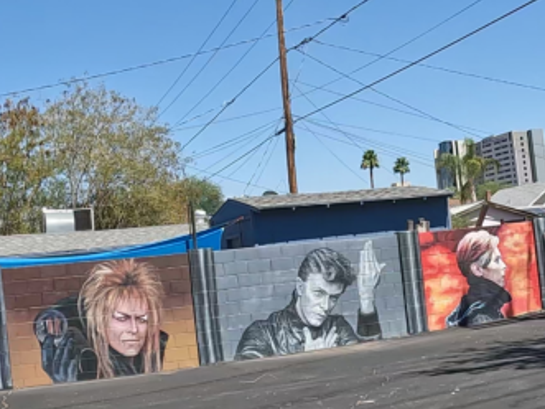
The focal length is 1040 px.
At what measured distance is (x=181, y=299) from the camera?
56.0ft

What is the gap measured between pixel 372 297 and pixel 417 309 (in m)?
1.01

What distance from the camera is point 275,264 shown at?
58.5ft

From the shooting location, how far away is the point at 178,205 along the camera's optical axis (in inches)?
1927

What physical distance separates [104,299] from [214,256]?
1.96 meters

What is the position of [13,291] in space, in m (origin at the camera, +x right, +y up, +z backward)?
(-3.84, -1.29, -16.22)

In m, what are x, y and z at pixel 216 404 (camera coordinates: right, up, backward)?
(-0.62, -2.28, -12.11)

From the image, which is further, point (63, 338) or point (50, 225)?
point (50, 225)

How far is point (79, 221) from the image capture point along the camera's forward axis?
3534cm

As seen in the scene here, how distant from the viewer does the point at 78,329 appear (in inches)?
645

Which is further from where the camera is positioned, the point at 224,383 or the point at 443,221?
the point at 443,221

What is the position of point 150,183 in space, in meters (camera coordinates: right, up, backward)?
(-5.36, 0.94, -47.51)

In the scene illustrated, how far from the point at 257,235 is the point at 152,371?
1336 centimetres

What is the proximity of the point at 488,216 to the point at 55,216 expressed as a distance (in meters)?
17.4

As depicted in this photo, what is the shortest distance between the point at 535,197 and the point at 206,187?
24.0 m

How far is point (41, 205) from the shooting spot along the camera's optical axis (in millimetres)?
44907

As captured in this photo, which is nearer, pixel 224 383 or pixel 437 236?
pixel 224 383

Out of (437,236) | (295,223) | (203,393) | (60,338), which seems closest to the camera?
(203,393)

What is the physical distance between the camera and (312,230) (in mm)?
30258

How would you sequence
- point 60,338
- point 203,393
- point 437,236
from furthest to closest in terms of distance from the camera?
point 437,236 → point 60,338 → point 203,393

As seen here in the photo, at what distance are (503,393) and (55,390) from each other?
729cm

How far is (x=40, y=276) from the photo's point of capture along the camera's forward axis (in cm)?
1631

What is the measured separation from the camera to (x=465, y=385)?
1144 centimetres
